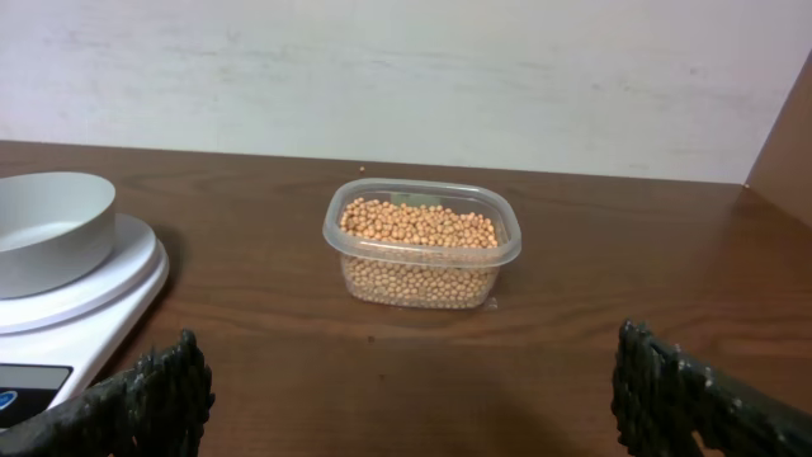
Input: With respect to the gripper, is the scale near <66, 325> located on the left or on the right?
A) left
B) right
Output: A
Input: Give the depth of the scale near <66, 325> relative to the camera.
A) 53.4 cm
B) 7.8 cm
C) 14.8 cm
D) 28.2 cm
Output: D
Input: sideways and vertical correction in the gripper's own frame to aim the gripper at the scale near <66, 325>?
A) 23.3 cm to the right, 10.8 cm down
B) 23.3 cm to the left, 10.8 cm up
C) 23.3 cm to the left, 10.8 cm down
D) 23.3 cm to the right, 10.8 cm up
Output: C
